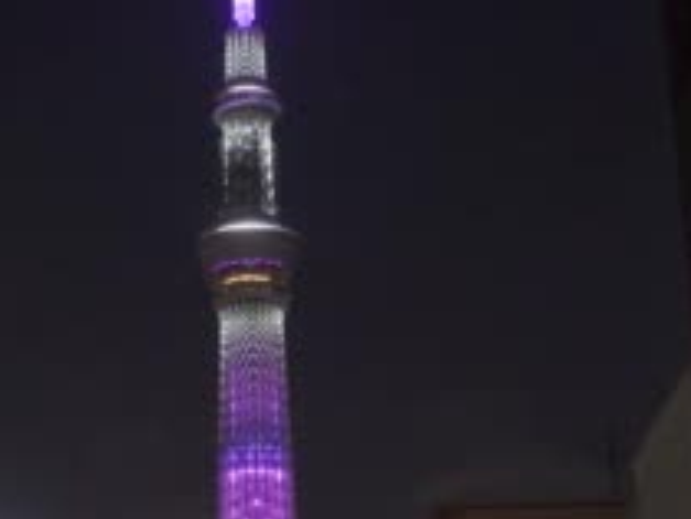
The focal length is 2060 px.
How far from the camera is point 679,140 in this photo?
3009 centimetres

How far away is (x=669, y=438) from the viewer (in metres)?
31.7

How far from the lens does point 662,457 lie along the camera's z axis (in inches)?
1267

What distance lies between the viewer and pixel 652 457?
108 feet

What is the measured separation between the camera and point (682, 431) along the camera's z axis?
1213 inches

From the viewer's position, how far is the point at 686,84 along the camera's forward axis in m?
29.8

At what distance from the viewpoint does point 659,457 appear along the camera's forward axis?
106 ft
